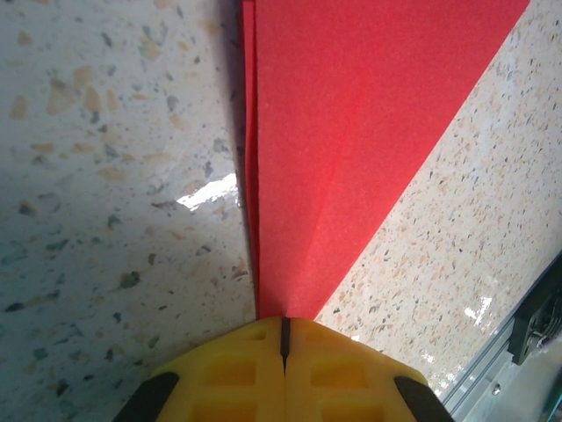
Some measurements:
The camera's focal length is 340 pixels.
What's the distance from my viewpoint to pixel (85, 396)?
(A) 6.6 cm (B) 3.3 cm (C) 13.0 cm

(A)

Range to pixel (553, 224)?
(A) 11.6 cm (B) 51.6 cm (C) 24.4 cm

(C)

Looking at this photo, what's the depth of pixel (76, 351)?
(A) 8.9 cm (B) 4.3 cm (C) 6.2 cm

(C)

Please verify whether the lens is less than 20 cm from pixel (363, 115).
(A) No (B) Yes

(B)

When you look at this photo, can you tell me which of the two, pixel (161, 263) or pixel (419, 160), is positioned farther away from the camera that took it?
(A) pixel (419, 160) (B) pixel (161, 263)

(A)

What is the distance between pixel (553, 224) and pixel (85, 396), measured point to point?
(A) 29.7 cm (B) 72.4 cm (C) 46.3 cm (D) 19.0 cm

(A)

